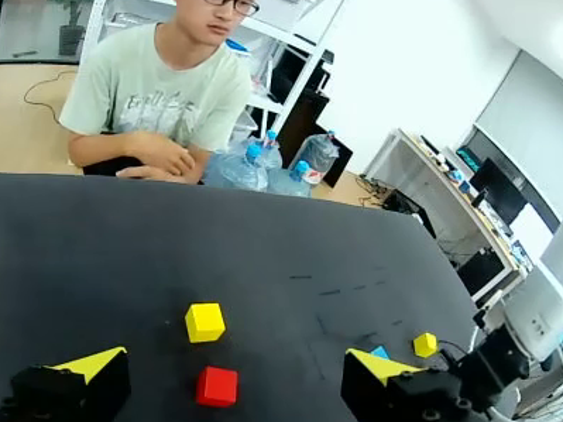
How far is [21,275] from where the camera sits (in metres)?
0.21

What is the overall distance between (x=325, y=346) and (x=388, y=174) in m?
3.24

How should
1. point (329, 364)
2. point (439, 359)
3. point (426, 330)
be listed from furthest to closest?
point (426, 330) → point (439, 359) → point (329, 364)

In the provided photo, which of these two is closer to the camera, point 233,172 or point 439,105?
point 233,172

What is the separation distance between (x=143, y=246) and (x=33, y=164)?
1.53 meters

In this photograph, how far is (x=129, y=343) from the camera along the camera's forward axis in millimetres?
233

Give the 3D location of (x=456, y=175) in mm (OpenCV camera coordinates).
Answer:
(1683, -375, 2482)

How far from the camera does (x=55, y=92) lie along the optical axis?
1828mm

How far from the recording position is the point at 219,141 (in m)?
0.79

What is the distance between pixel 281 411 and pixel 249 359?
0.07 metres

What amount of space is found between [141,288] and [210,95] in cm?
56.4

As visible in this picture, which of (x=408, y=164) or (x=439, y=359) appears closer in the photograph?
(x=439, y=359)

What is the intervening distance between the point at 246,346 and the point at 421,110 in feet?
10.48

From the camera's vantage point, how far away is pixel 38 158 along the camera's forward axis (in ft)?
4.17

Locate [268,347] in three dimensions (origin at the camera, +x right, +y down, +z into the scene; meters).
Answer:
(-0.011, 0.155, 0.312)

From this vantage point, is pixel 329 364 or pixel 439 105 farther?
pixel 439 105

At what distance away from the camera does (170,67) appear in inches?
23.67

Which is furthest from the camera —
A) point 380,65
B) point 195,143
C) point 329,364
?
point 380,65

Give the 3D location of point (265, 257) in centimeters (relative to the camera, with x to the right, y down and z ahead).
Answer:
(-2.2, 6.7, 42.2)

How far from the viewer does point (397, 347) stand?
422 mm

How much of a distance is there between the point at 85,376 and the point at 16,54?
3.81 meters

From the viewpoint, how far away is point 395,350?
0.41 m

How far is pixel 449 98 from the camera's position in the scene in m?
2.76
